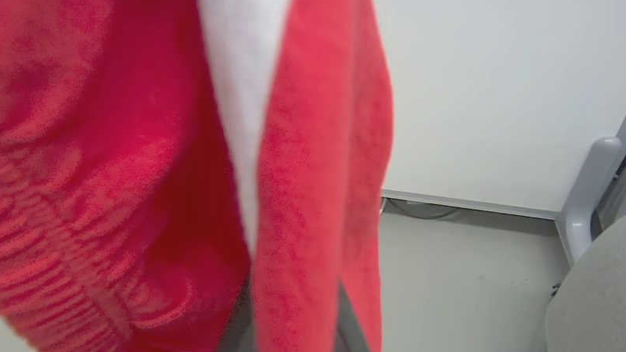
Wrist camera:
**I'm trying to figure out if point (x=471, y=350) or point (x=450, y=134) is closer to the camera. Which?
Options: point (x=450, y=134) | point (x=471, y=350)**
point (x=471, y=350)

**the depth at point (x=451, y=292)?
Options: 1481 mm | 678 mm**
678 mm

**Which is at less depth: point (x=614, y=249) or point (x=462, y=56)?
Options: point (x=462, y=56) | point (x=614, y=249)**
point (x=614, y=249)

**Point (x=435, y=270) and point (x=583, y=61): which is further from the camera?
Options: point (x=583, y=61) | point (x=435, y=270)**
point (x=435, y=270)

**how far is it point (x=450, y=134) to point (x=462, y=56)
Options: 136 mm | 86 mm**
136 mm

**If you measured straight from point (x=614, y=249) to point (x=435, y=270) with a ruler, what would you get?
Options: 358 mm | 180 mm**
358 mm

